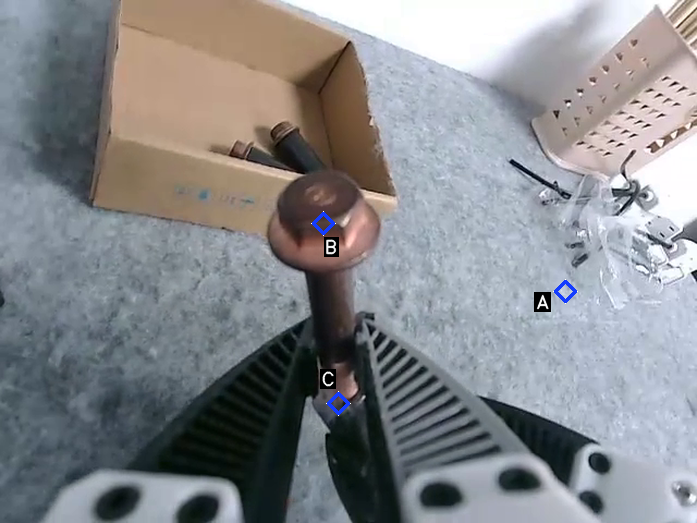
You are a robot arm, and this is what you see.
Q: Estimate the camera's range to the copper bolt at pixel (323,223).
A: 90mm
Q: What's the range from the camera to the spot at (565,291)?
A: 399mm
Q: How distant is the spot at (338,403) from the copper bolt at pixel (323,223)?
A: 61mm
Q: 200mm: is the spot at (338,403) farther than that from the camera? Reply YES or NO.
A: NO
